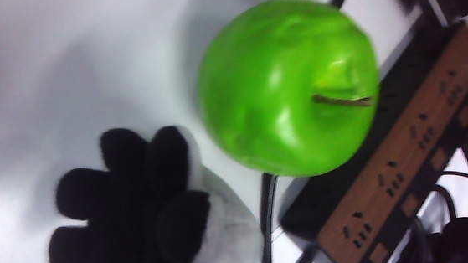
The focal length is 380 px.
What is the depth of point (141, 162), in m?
0.11
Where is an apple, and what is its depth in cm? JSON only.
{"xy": [288, 75], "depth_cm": 14.4}
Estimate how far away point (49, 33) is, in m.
0.16
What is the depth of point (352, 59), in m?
0.15
